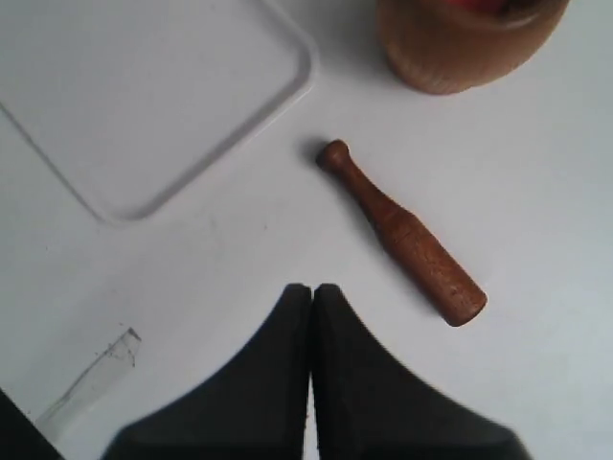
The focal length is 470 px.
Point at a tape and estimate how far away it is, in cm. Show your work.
Position in the image: (91, 381)
Edges: (43, 434), (139, 338)
Apparent span = √((139 - 43)² + (434 - 338)²) = 136 px
Physical span ≈ 9.2 cm
Depth = focal length · physical span / apparent span = 470 · 9.2 / 136 = 31.8 cm
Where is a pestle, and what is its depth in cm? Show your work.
Position in the image: (402, 233)
Edges: (380, 243), (414, 214)
Apparent span = √((414 - 380)² + (243 - 214)²) = 45 px
Physical span ≈ 2.9 cm
Depth = focal length · physical span / apparent span = 470 · 2.9 / 45 = 30.3 cm
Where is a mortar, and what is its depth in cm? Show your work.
Position in the image: (466, 43)
Edges: (384, 47), (539, 47)
Apparent span = 539 - 384 = 155 px
Physical span ≈ 8.5 cm
Depth = focal length · physical span / apparent span = 470 · 8.5 / 155 = 25.8 cm
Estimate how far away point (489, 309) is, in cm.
32.0
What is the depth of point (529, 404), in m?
0.315
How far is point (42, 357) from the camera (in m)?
0.328
